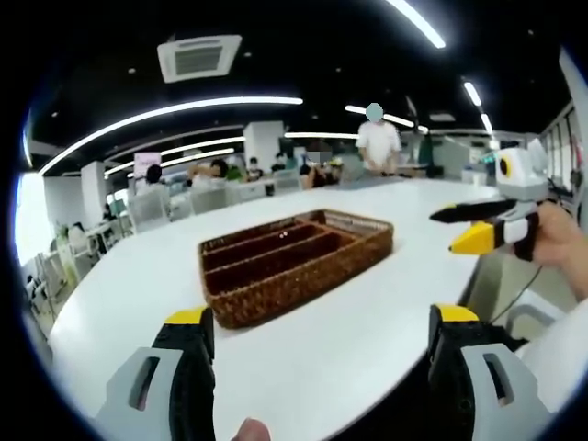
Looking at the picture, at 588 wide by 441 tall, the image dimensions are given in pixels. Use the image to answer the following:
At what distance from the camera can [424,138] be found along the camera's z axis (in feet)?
4.932

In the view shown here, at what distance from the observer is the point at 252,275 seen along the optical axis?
0.977 feet

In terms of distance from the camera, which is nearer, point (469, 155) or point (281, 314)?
point (281, 314)

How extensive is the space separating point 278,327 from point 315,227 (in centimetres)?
26.0

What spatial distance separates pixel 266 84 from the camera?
8.869 ft

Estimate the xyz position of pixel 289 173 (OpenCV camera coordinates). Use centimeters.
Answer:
(-32.5, -76.9, 277.7)

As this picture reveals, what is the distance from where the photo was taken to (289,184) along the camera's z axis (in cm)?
280.9

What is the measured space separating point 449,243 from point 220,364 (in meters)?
0.465

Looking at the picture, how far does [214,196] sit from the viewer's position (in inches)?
68.19

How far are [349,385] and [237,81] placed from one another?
3618mm

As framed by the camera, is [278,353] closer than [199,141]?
Yes

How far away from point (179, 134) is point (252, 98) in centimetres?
203.0

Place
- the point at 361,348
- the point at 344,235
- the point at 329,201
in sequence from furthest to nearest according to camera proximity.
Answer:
the point at 329,201 → the point at 344,235 → the point at 361,348

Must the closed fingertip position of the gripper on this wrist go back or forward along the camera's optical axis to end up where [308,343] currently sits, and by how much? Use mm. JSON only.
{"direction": "forward", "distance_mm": 59}

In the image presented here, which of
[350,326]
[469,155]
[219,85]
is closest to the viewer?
[350,326]

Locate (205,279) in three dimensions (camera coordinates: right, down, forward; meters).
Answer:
(-0.152, 0.077, 0.241)

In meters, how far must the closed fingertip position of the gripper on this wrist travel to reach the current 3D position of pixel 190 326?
0.077

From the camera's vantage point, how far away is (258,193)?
265.5 cm

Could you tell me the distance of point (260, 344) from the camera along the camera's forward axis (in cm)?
18.2

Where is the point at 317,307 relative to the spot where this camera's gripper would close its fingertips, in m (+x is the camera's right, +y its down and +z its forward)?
(0.010, 0.057, 0.116)

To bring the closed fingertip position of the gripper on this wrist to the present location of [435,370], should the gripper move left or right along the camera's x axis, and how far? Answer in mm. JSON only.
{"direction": "right", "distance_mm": 54}

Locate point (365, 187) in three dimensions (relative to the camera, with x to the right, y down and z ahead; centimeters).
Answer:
(34.1, -24.2, 120.2)

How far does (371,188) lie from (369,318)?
1039 millimetres

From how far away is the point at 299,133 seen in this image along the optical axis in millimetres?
4117

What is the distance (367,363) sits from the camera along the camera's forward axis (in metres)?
0.148

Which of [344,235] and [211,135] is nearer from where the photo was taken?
[344,235]

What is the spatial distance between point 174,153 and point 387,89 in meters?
4.939
